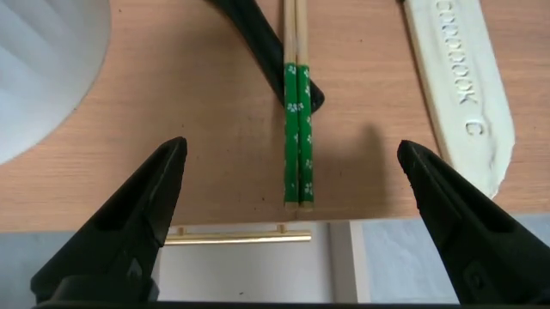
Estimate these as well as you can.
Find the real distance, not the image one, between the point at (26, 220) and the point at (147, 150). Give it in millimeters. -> 75 mm
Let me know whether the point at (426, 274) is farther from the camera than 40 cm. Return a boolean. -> true
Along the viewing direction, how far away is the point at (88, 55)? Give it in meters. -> 0.156 m
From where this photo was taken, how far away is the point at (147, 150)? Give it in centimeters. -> 16.2 cm
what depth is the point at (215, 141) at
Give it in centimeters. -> 16.2 cm
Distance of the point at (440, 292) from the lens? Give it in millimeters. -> 900 mm
